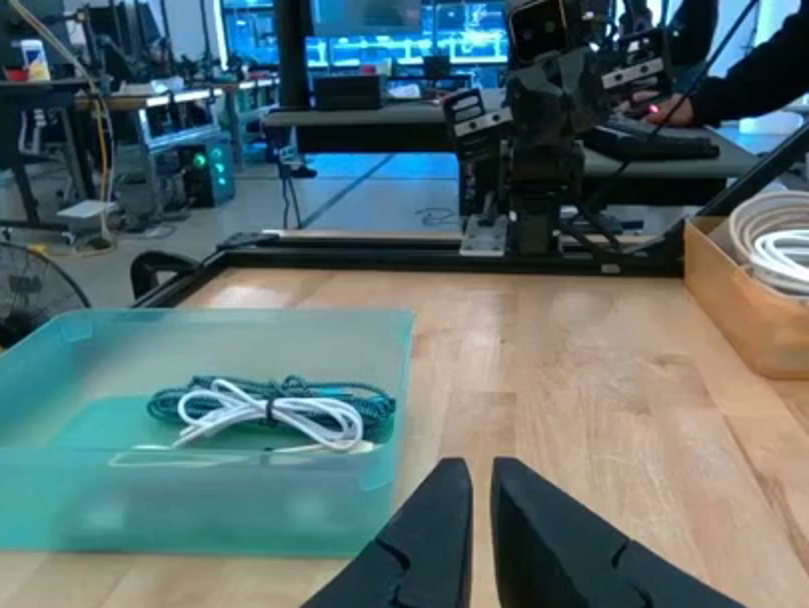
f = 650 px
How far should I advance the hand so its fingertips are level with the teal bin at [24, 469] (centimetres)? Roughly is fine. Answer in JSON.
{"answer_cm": 17}
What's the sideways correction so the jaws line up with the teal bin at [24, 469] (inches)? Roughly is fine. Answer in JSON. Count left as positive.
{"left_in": 8}
